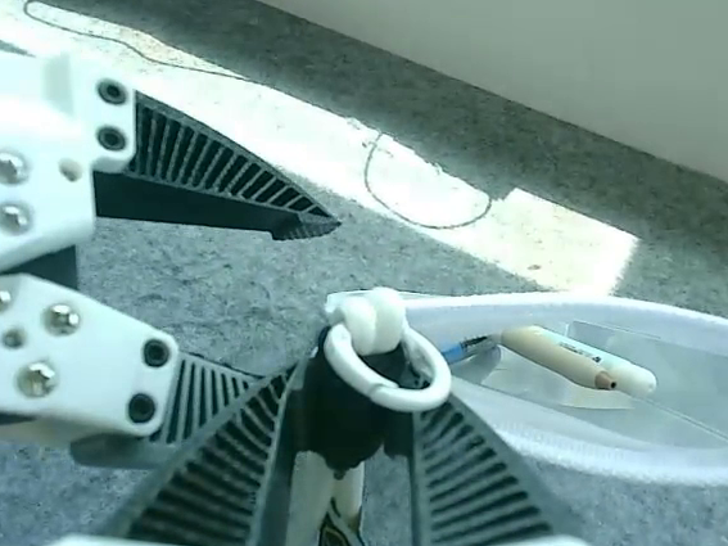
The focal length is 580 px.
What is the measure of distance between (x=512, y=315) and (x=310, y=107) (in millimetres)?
354

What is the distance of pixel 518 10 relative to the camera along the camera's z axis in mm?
447

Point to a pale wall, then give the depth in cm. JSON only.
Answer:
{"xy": [573, 35], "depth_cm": 44.3}

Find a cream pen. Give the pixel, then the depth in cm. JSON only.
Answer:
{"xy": [580, 359], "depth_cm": 21.0}

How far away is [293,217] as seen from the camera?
0.159m

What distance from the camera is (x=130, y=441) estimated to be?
0.369ft

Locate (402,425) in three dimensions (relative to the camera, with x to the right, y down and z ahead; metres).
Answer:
(0.007, 0.027, 0.104)

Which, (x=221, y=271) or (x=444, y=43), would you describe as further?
(x=444, y=43)

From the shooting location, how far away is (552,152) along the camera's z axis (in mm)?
464

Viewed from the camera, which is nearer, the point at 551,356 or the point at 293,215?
the point at 293,215

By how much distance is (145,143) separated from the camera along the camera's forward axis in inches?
5.10

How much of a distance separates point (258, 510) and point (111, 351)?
0.043 metres

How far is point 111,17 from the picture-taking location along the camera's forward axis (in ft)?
1.587

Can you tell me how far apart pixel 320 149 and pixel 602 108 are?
0.786 ft

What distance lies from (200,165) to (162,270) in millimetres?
217

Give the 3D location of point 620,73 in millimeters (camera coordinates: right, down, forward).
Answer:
(202, -157, 448)

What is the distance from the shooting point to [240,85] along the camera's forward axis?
45.6cm

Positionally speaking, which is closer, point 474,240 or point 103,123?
point 103,123

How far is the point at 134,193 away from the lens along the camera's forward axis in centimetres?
13.1
